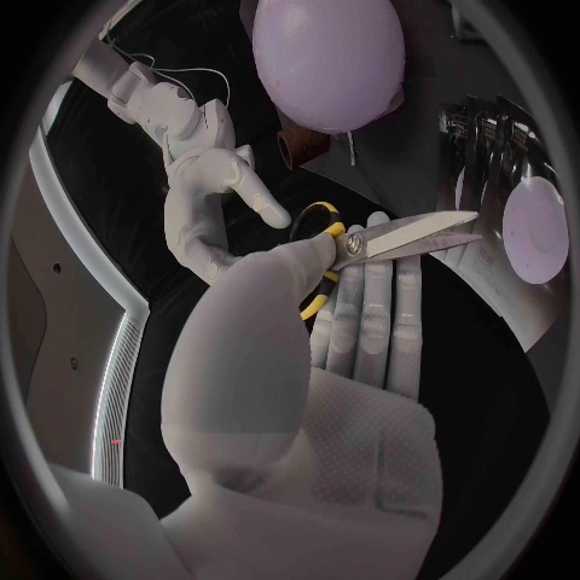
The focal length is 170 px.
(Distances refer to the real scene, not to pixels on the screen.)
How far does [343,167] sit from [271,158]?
38.57 inches

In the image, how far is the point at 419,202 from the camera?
0.597ft

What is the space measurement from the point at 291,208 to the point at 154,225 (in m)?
1.08

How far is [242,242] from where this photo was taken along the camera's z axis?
103.6 cm

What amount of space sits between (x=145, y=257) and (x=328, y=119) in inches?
62.50

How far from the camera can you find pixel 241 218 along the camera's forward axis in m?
1.16

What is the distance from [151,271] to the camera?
1.14m

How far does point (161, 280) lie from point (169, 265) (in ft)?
0.55

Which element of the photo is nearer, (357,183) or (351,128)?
(351,128)

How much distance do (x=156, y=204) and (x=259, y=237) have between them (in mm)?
851

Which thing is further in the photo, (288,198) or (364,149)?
(288,198)

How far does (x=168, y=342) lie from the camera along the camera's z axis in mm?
857

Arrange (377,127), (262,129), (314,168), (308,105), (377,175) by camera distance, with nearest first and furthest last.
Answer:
1. (308,105)
2. (377,127)
3. (377,175)
4. (314,168)
5. (262,129)

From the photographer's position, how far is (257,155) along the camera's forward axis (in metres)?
1.03

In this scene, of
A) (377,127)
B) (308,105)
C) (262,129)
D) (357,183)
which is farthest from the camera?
(262,129)

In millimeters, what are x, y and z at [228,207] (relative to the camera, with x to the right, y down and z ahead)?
(-481, -507, 1140)

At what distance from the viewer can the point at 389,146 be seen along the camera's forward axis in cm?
19.0

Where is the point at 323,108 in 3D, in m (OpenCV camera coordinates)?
(0.029, -0.134, 0.115)

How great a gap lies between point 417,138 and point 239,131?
46.35 inches

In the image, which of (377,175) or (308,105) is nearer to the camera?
(308,105)

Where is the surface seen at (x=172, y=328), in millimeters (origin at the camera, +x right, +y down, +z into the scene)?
(-801, 202, 918)

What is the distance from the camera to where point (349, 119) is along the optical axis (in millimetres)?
123

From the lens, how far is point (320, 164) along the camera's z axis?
424 millimetres
